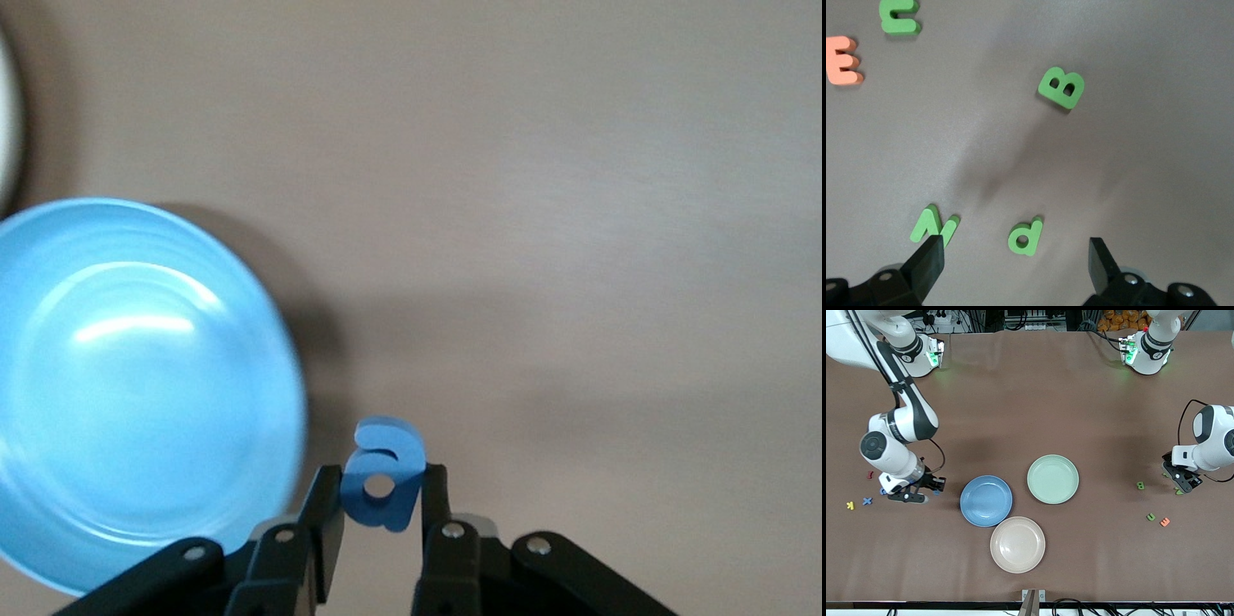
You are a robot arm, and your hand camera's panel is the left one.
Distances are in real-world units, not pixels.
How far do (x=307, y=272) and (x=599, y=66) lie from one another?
0.552ft

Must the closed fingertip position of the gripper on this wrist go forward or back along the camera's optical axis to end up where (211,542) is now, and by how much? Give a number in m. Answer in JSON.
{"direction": "back", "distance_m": 0.050}

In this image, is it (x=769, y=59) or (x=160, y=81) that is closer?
(x=769, y=59)

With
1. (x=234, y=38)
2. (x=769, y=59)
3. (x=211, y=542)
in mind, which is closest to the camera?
(x=211, y=542)

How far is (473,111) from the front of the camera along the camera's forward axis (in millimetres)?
233

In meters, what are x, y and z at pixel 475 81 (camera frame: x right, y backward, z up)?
(0.029, -0.232, 0.108)

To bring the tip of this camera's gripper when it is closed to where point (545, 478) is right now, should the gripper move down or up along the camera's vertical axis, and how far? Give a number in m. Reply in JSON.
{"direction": "down", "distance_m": 0.022}

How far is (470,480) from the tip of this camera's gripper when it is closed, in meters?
0.10

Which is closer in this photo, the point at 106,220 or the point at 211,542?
the point at 211,542

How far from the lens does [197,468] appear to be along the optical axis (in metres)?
0.26

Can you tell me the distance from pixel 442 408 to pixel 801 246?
0.18 m

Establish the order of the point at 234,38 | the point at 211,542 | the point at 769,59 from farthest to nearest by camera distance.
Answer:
the point at 234,38 > the point at 769,59 > the point at 211,542

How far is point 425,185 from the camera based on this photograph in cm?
23.9

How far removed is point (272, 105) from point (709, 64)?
0.666 feet

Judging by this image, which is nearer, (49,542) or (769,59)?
(769,59)

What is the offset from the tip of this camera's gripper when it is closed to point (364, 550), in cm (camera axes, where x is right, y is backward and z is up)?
(-1.5, -9.3, -6.5)

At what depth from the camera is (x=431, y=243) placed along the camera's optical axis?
9.48 inches

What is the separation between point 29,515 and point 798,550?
38.9 centimetres

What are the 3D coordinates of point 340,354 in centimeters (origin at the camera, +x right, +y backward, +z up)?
(-3.6, -25.0, -2.2)

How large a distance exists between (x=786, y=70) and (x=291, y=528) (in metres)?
0.27

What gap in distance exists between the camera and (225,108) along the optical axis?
247 mm

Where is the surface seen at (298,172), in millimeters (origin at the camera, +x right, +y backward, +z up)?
(-58, -246, 68)

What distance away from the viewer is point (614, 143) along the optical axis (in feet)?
0.74

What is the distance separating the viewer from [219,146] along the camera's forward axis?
0.818 feet

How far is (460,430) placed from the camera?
246 mm

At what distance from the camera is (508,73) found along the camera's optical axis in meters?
0.23

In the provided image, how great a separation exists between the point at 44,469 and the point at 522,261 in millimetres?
278
